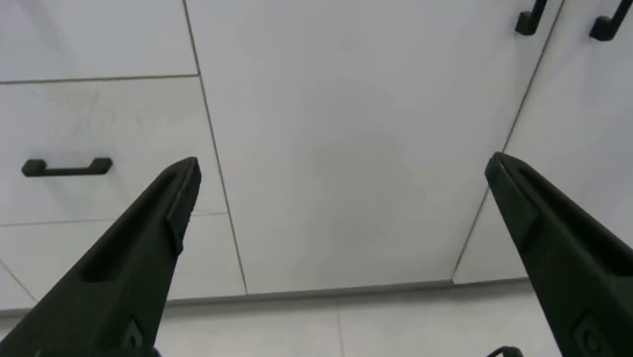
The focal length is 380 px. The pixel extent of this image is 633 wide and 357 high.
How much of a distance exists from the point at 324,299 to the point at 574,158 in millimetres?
503

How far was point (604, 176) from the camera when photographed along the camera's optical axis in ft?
1.83

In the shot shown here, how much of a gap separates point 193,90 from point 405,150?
0.887 ft

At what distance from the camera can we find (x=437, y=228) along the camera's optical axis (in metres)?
0.60

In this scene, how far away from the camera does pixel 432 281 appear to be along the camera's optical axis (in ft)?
2.52

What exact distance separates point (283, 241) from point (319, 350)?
25.4cm

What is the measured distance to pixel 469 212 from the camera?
590mm

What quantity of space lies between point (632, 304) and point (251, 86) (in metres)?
0.40

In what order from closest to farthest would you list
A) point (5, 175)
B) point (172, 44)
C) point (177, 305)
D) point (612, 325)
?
point (612, 325)
point (172, 44)
point (5, 175)
point (177, 305)

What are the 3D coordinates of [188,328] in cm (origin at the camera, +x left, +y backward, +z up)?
(24.5, -72.6, -28.8)

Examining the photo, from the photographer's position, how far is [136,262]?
0.283ft

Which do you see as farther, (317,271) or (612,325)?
(317,271)

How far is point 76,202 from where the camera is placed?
0.52 meters

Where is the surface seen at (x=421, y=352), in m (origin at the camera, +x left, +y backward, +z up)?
(-0.195, -0.698, -0.325)

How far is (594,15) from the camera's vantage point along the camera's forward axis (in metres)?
0.41

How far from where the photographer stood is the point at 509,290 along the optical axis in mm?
799

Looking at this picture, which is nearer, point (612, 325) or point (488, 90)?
point (612, 325)

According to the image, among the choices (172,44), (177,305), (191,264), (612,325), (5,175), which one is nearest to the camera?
(612,325)

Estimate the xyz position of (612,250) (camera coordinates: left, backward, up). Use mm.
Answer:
(-70, -88, -17)

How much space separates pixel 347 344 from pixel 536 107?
1.674 ft

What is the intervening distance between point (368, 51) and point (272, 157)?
17.4 centimetres

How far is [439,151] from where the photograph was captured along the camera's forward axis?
0.51 m

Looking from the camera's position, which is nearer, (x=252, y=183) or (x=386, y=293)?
(x=252, y=183)
